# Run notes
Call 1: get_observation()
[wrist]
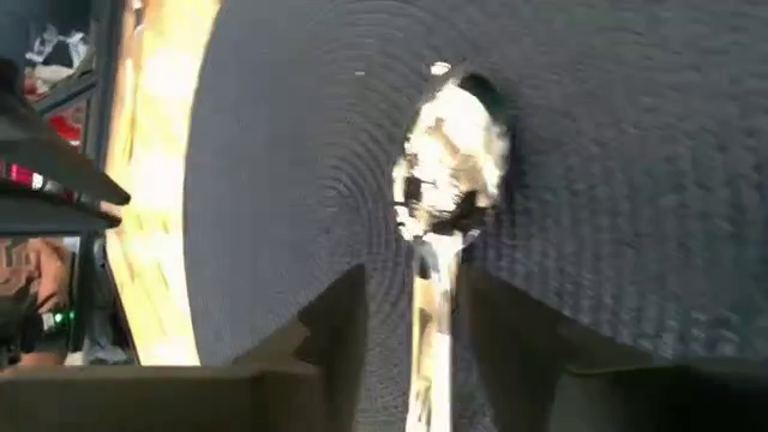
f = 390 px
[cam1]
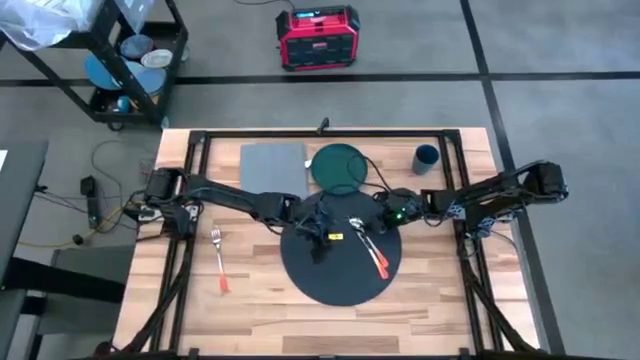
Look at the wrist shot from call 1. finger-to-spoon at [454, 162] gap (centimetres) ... 4.1
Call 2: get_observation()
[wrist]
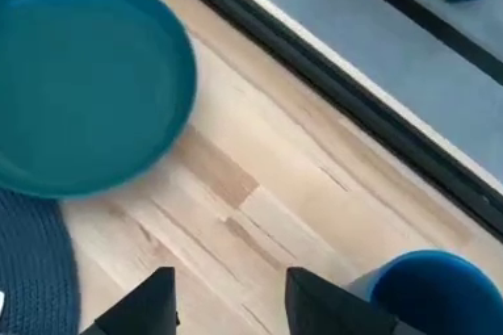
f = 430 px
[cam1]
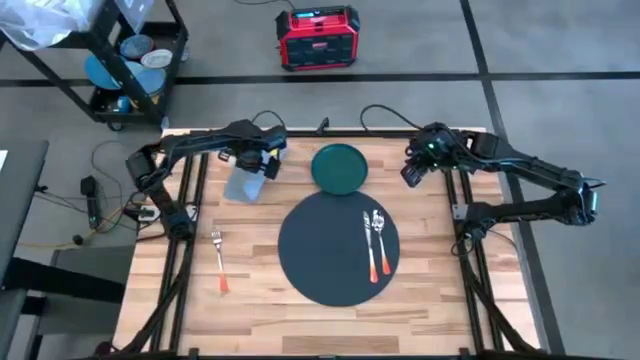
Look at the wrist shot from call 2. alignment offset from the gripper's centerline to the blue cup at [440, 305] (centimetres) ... right by 14.6; down by 9.3
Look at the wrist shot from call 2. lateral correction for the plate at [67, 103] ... left
